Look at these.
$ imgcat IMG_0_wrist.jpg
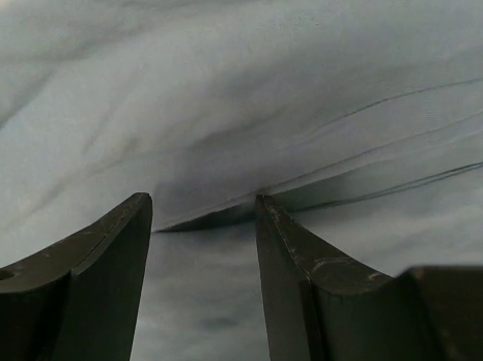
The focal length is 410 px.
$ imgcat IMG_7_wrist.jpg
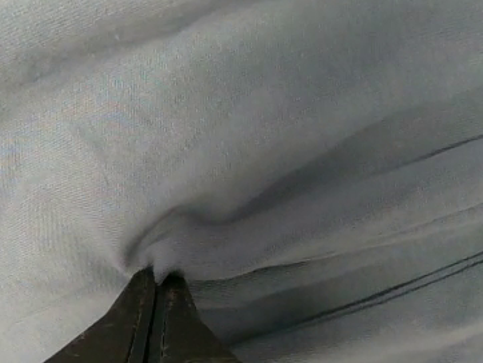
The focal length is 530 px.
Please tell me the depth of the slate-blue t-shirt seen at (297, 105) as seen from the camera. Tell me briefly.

Estimated at 0.126 m.

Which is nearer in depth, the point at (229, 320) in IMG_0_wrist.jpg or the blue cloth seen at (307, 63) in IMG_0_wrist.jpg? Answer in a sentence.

That would be the blue cloth seen at (307, 63) in IMG_0_wrist.jpg.

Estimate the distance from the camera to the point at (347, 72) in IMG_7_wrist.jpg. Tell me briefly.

0.125 m, roughly.

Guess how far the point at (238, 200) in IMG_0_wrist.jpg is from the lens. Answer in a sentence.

The point at (238, 200) in IMG_0_wrist.jpg sits about 0.167 m away.

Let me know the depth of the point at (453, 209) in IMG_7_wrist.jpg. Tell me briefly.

Around 0.132 m.

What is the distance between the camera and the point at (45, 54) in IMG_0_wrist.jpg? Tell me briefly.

Maybe 0.145 m.

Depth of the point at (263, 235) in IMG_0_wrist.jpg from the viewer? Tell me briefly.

Maybe 0.130 m.

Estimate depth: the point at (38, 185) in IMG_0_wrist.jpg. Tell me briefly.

0.170 m.

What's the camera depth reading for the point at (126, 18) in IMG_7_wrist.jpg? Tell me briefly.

Close to 0.112 m.

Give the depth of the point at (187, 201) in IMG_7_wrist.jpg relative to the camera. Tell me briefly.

Close to 0.135 m.

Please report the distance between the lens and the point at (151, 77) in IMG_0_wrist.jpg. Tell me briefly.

0.152 m from the camera.

